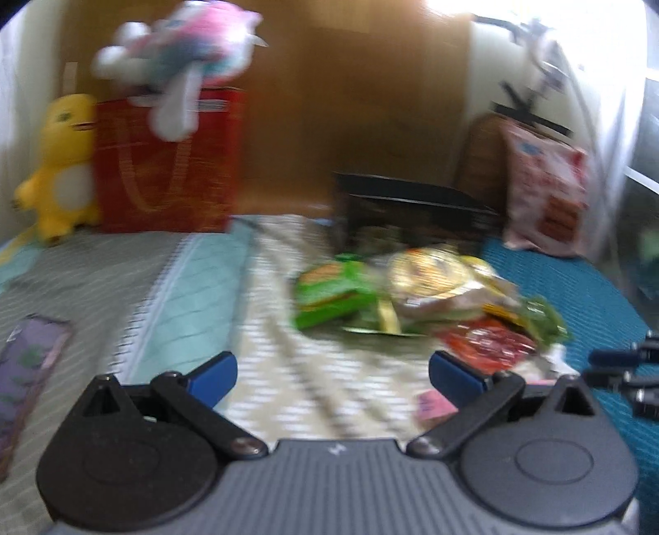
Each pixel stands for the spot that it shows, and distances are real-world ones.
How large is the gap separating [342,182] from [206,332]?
10.52 inches

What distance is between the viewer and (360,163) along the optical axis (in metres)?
0.479

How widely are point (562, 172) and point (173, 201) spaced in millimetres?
617

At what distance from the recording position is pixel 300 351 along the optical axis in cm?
25.1

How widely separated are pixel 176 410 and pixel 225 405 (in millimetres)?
158

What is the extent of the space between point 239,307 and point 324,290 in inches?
3.52

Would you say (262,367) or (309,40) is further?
(309,40)

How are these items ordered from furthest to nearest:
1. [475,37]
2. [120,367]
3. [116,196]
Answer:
[475,37] → [116,196] → [120,367]

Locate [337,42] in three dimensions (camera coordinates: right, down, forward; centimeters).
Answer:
(-0.1, -35.1, 34.5)

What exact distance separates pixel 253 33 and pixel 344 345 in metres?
0.439

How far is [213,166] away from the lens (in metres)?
0.339

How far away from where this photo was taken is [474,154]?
48.1cm

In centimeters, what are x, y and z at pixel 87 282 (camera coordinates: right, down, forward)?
(-36.6, -0.1, 33.8)

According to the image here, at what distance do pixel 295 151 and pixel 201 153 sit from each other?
16.6cm

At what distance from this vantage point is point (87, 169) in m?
0.289

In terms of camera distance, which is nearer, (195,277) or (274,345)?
(274,345)

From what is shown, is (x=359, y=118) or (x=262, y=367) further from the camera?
(x=359, y=118)

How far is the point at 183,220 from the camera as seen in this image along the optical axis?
36.7cm

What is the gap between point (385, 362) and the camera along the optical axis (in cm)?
24.0

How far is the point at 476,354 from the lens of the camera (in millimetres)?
242

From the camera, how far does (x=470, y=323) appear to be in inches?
10.65

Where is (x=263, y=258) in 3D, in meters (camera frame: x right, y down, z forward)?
(-0.093, -0.030, 0.373)

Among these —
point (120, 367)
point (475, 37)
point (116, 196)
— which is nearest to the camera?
point (120, 367)
